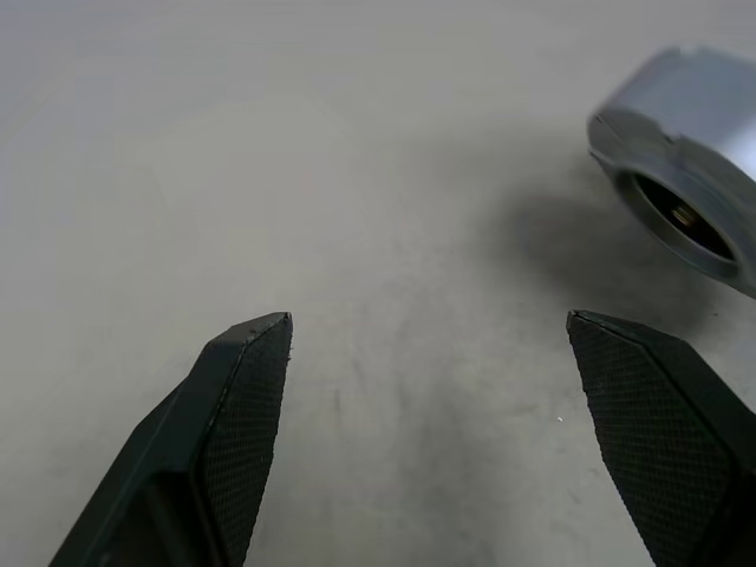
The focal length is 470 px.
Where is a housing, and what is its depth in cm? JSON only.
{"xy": [679, 147], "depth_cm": 11.8}
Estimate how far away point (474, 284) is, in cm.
18.5
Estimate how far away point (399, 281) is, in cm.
18.9
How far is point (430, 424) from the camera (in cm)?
15.8
